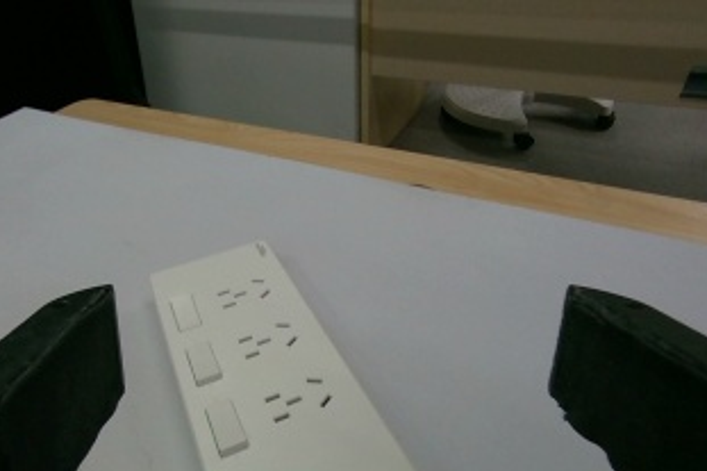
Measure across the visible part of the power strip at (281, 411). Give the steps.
True span: about 8.3 cm
Endpoints: (196, 438), (359, 388)
Apparent span = sqrt((359 - 196)^2 + (438 - 388)^2) = 170 px
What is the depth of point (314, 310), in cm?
32.9
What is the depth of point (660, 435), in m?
0.072
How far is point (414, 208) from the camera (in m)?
0.411
